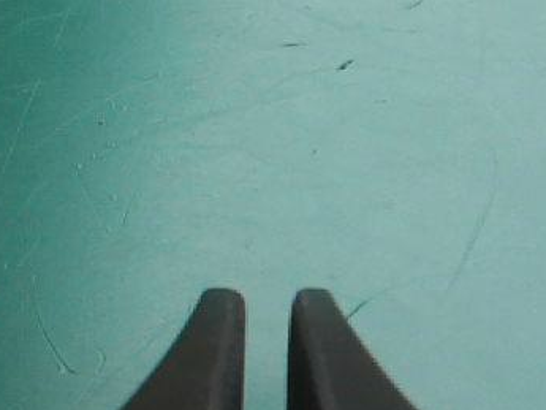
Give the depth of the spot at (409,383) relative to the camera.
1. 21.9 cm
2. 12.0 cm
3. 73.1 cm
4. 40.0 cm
1
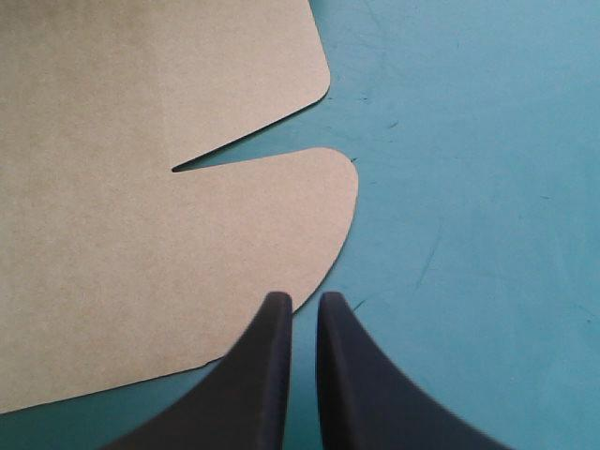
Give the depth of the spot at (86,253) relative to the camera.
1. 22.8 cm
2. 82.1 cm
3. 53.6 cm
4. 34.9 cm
1
